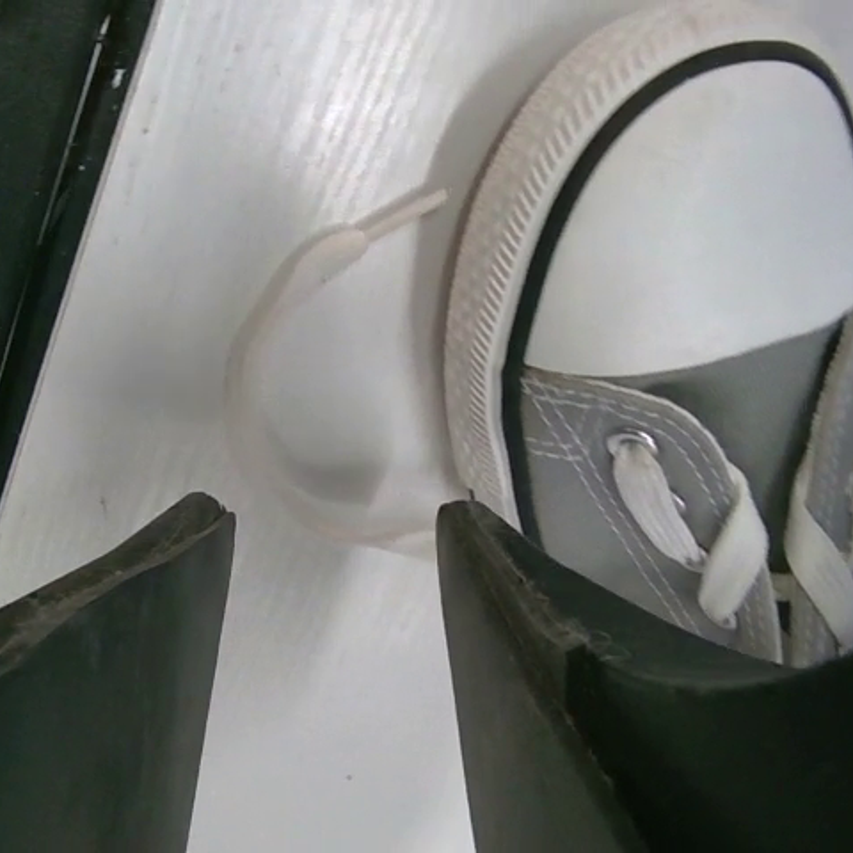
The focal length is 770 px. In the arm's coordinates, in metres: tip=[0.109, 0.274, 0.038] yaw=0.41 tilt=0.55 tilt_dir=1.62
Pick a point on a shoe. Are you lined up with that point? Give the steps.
Shoe: pixel (672, 436)
Spot straight below the gripper: (305, 457)
Error right in the image: about 0.073 m
Error up in the image: about 0.011 m
Image right, in the arm's axes = (cos(yaw), sin(yaw)) = (cos(0.41), sin(0.41)) = (0.917, 0.399)
Image up, in the arm's axes = (-sin(yaw), cos(yaw)) = (-0.399, 0.917)
Move = error right * image right + error up * image up = 0.073 * (0.917, 0.399) + 0.011 * (-0.399, 0.917) = (0.063, 0.039) m
Goal = tip + move = (0.109, 0.274) + (0.063, 0.039) = (0.172, 0.313) m
Length of the move = sqrt(0.063^2 + 0.039^2) = 0.074 m
Lined up (within 0.02 m)? 0.074 >= 0.02, so no
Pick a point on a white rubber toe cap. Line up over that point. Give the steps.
White rubber toe cap: pixel (708, 265)
Spot straight below the gripper: (305, 457)
Error right in the image: about 0.080 m
Error up in the image: about 0.045 m
Image right, in the arm's axes = (cos(yaw), sin(yaw)) = (cos(0.41), sin(0.41)) = (0.917, 0.399)
Image up, in the arm's axes = (-sin(yaw), cos(yaw)) = (-0.399, 0.917)
Move = error right * image right + error up * image up = 0.080 * (0.917, 0.399) + 0.045 * (-0.399, 0.917) = (0.055, 0.073) m
Goal = tip + move = (0.109, 0.274) + (0.055, 0.073) = (0.164, 0.347) m
Length of the move = sqrt(0.055^2 + 0.073^2) = 0.091 m
Lined up before moving (within 0.02 m)? 0.091 >= 0.02, so no
